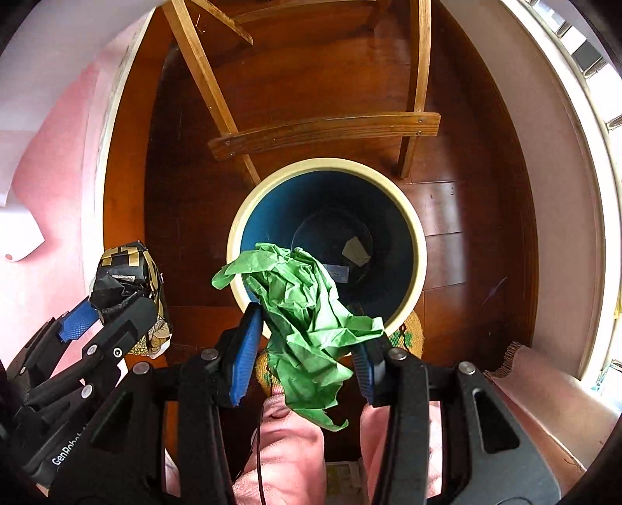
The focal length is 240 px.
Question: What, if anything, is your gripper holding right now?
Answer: A crumpled green sheet, likely paper.

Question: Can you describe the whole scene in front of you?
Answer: Seen from above through a wide-angle lens, a round bin with a pale rim stands on a glossy wooden floor, with a few small scraps inside it and a crumpled green sheet held over its edge. Wooden furniture legs joined by a crossbar are behind the bin, and someone in pink trousers and patterned footwear stands just in front of it. A second gripper at the left holds a crumpled black and gold item, and pale pink surfaces curve along the sides of the view.

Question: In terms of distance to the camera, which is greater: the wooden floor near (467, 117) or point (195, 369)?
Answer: The wooden floor near (467, 117).

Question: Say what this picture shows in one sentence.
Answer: Black gripper jaws with blue pads hold a crumpled green sheet over the rim of a round bin with a dark interior and a cream-coloured rim, standing on a reddish-brown wooden floor.

